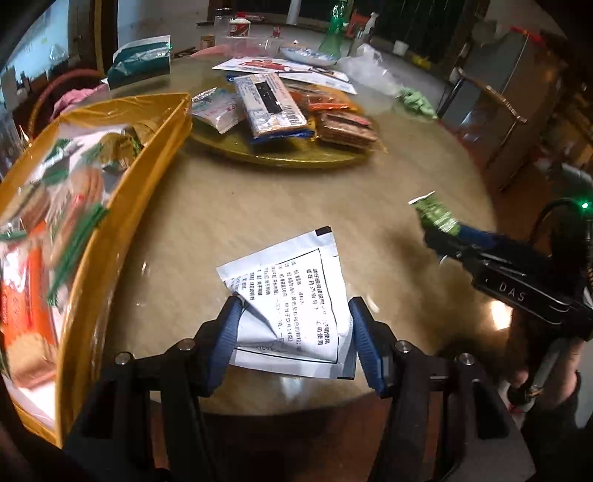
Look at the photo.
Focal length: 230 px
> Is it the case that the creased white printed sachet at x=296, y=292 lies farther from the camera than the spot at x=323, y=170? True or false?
False
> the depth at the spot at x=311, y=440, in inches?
Somewhere near 4.3 inches.
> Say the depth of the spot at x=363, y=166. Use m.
It's about 0.278 metres away.
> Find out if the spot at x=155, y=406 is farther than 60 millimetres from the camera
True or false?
True
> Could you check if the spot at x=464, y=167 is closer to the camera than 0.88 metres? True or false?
True
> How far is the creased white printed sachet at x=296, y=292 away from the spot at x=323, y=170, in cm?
I get 18.6 centimetres.
